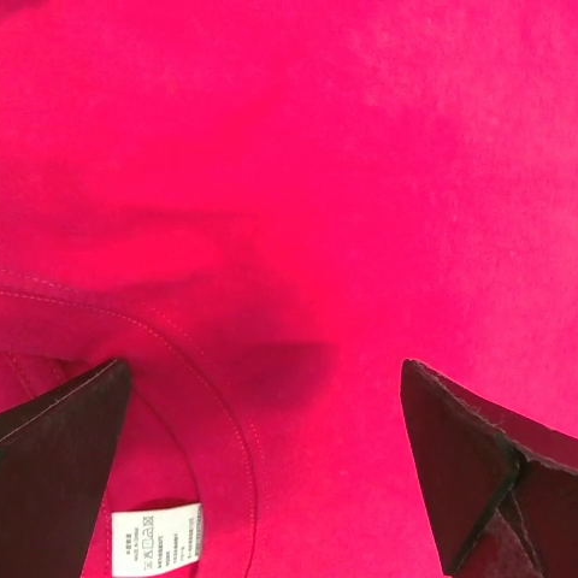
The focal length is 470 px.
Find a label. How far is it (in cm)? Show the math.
Pixel: (157, 536)
Edges: (112, 547), (200, 536)
Size in the image = sqrt((200 - 112)^2 + (547 - 536)^2) = 89 px
Physical size: about 3.0 cm
Distance = focal length * physical size / size in the image = 470 * 3.0 / 89 = 15.8 cm
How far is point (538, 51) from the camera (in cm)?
18.3
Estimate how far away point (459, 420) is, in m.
0.099
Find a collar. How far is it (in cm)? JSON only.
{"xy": [184, 361], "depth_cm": 15.6}
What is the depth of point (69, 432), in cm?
10.7
